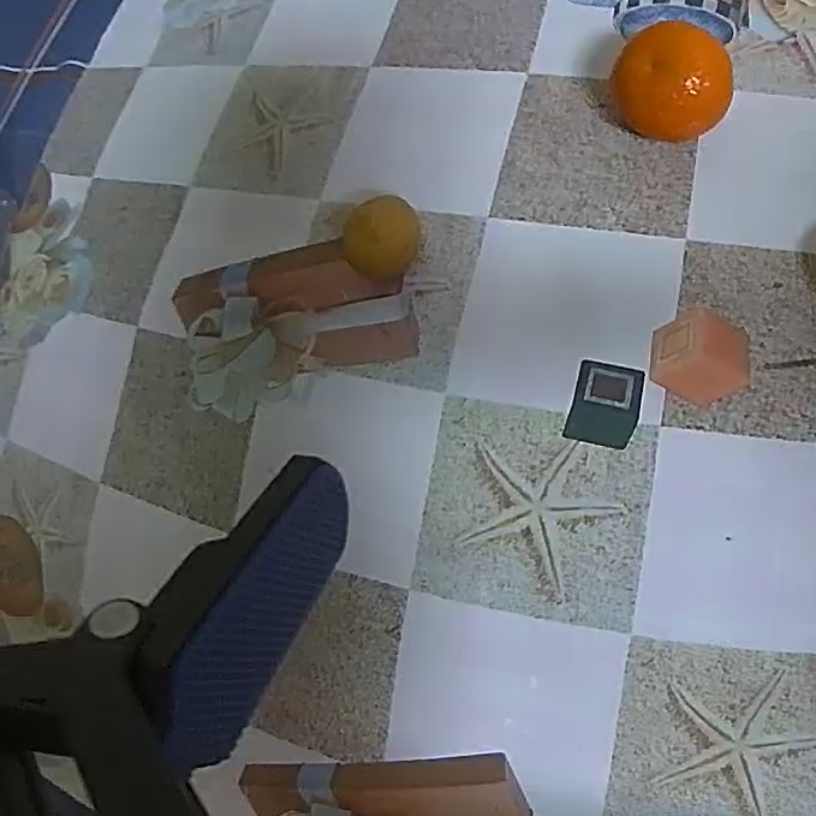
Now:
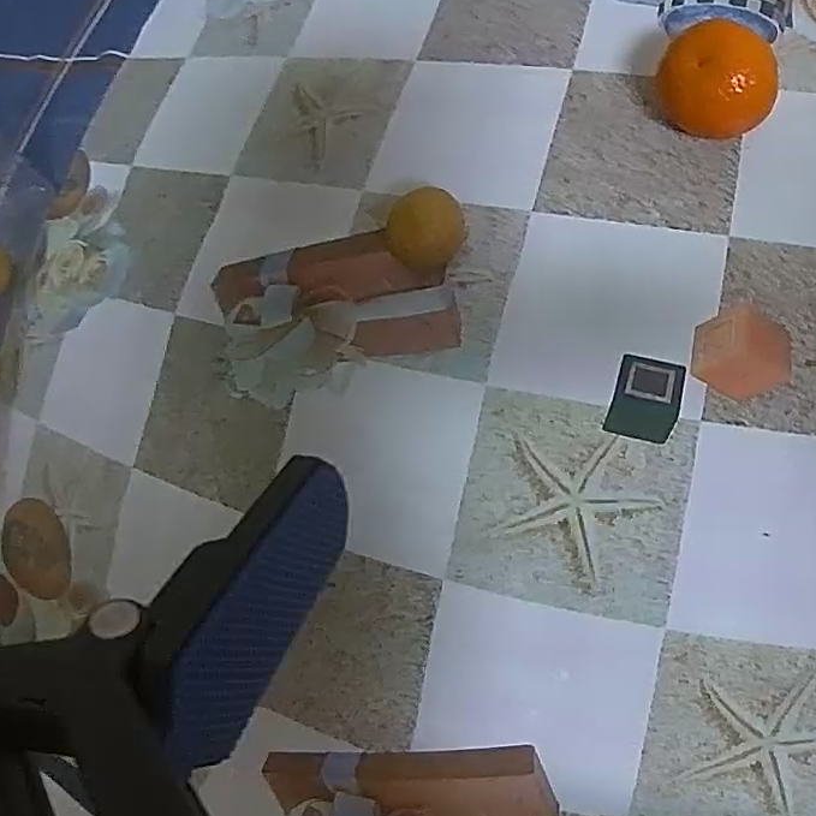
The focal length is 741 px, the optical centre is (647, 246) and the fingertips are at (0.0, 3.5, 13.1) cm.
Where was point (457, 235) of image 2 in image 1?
[414, 243]
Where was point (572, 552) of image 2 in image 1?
[536, 559]
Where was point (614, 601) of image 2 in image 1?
[579, 608]
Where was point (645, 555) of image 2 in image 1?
[609, 562]
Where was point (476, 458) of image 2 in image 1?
[438, 467]
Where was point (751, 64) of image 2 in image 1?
[705, 65]
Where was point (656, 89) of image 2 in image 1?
[611, 92]
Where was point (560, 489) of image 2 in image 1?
[522, 497]
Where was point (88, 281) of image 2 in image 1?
[52, 296]
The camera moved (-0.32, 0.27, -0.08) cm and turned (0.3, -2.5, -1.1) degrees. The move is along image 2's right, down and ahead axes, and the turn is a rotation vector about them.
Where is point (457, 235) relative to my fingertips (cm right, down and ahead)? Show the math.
In image 1: (414, 243)
Lens distortion: small
Without the rotation = (414, 243) rotated by (-0.3, 2.5, 1.1) degrees = (449, 243)
Parallax in x = 449 - 457 = -8 px, too small to triangulate
Depth by eye ≈ 23.1 cm
Right of the camera ≈ -6.1 cm
Down from the camera ≈ -0.4 cm
From the fingertips = (right, down, depth) - fingertips = (-6.1, -0.4, 23.1) - (0.0, 3.5, 13.1) = (-6.1, -3.9, 10.0) cm
If I closed now, would that point be between the fingertips? no
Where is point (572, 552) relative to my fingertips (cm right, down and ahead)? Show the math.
In image 1: (536, 559)
Lens distortion: too large to triangulate
Depth by eye ≈ 19.8 cm
Right of the camera ≈ -2.1 cm
Down from the camera ≈ 8.7 cm
From the fingertips = (right, down, depth) - fingertips = (-2.1, 8.7, 19.8) - (0.0, 3.5, 13.1) = (-2.1, 5.2, 6.7) cm
If I closed now, would that point be between the fingertips? no
